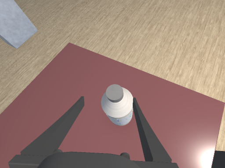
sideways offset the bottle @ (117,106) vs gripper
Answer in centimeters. 1.2 right
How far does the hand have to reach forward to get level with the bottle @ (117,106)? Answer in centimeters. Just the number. 5.0
